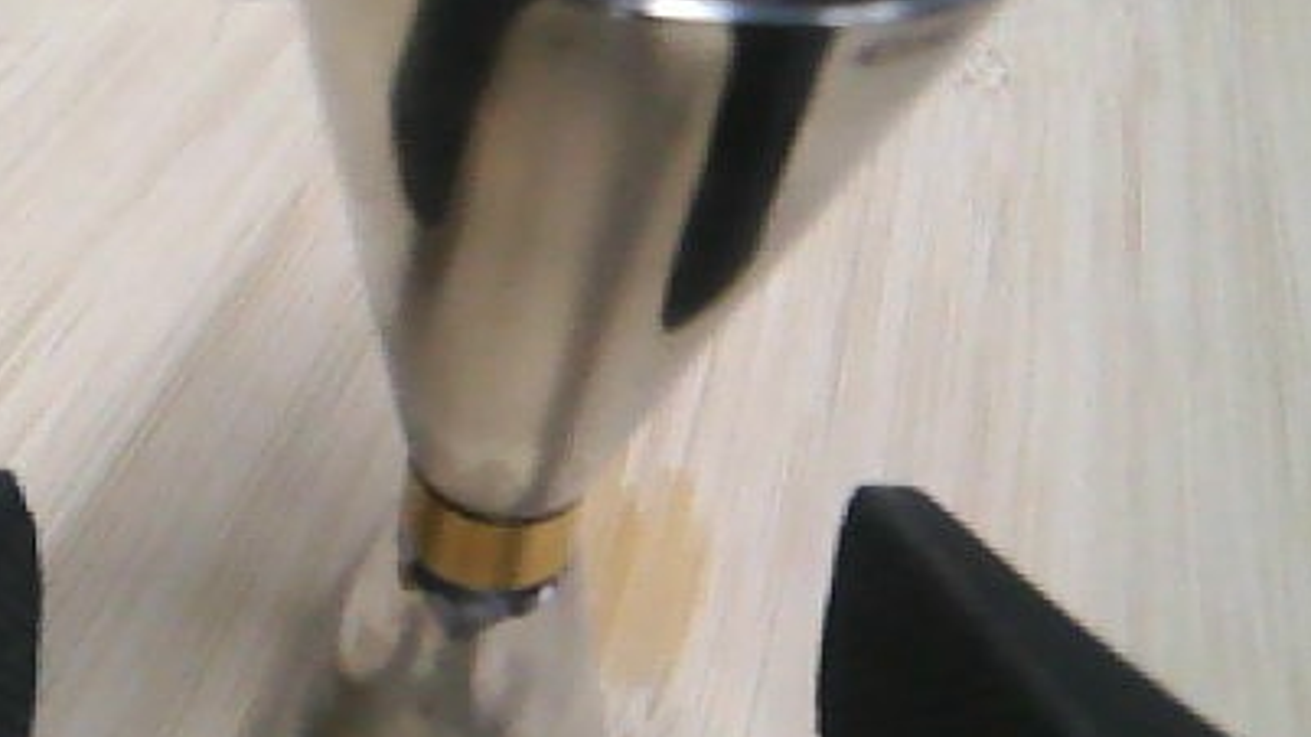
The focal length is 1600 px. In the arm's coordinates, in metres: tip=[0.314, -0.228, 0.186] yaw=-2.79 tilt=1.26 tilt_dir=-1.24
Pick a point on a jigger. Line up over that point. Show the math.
Jigger: at (588, 265)
Where the gripper would land: (440, 590)
Offset right in the picture ≈ 0.005 m
Offset up in the picture ≈ -0.002 m
Picture right, in the arm's axes = (cos(yaw), sin(yaw)) = (cos(-2.79), sin(-2.79)) = (-0.939, -0.344)
Picture up, in the arm's axes = (-sin(yaw), cos(yaw)) = (0.344, -0.939)
Move = offset right × picture right + offset up × picture up = 0.005 × (-0.939, -0.344) + (-0.002) × (0.344, -0.939) = (-0.005, 0.000) m
Goal = tip + move = (0.314, -0.228) + (-0.005, 0.000) = (0.309, -0.228) m
Distance to move = √((-0.005)² + 0.000²) = 0.005 m
Lined up to begin with (within 0.02 m)? 0.005 < 0.02, so yes
